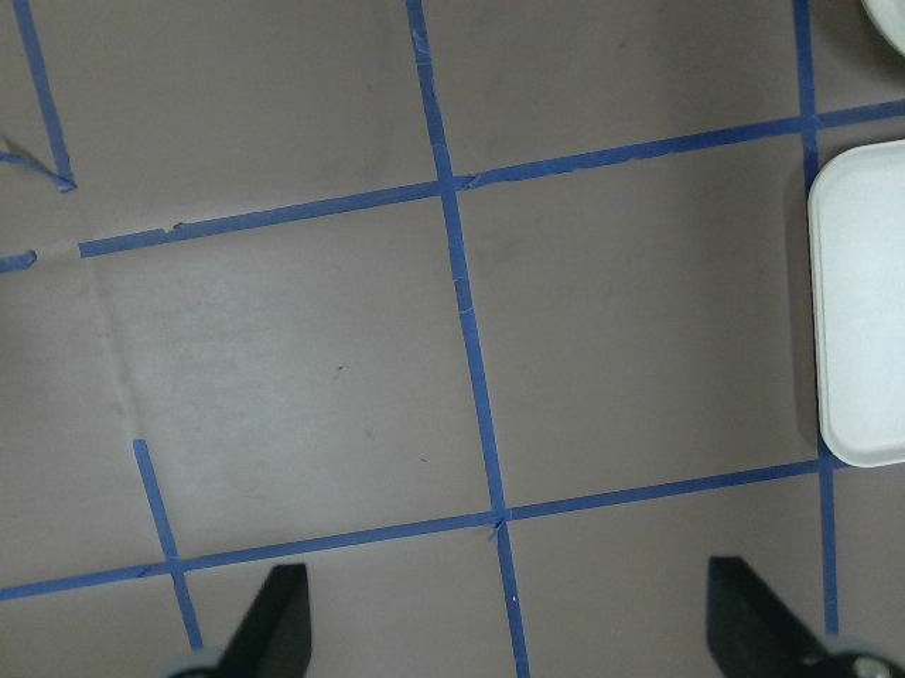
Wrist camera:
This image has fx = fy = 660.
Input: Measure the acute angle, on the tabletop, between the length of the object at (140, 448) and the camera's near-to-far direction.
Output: Around 10 degrees.
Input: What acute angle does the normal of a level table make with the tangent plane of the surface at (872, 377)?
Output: Around 89 degrees.
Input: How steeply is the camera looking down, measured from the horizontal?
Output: Around 78 degrees.
